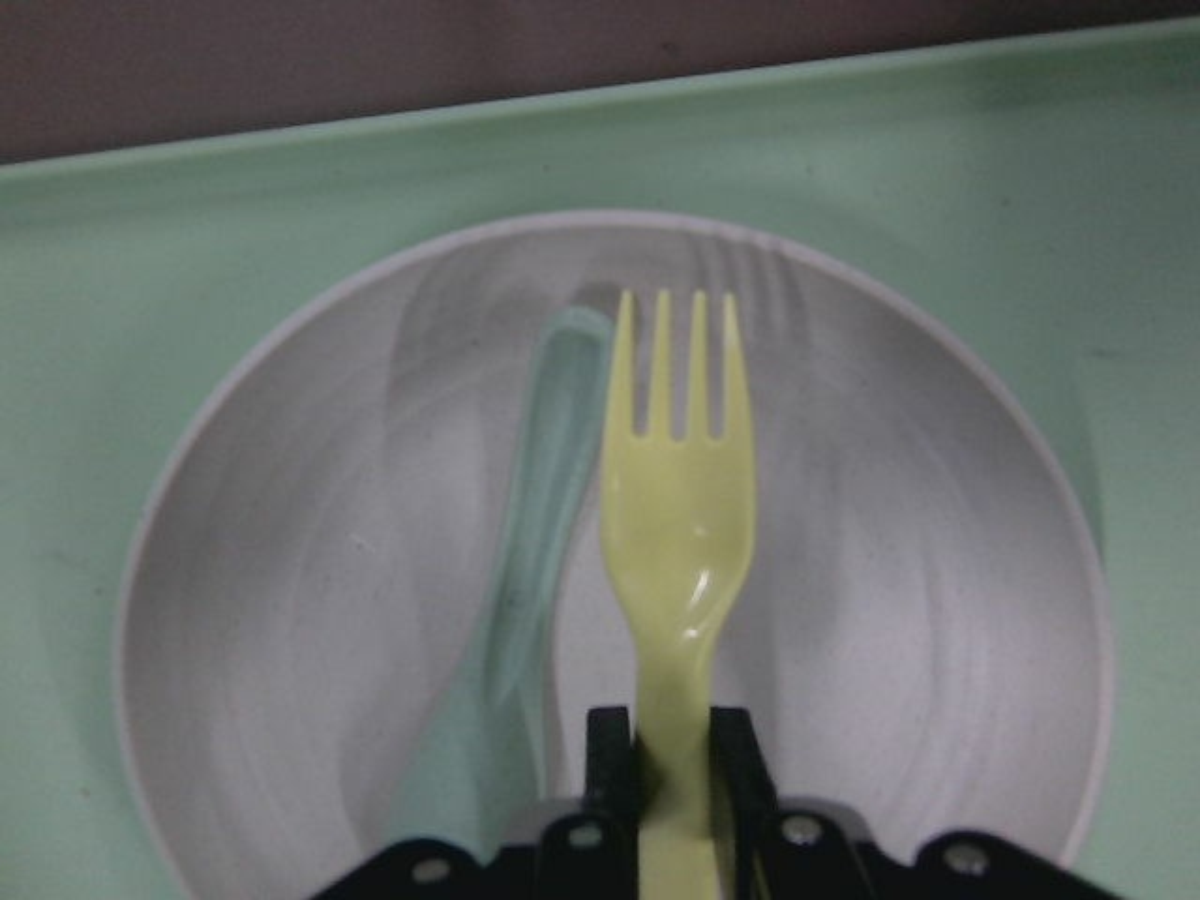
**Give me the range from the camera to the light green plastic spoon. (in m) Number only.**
0.21

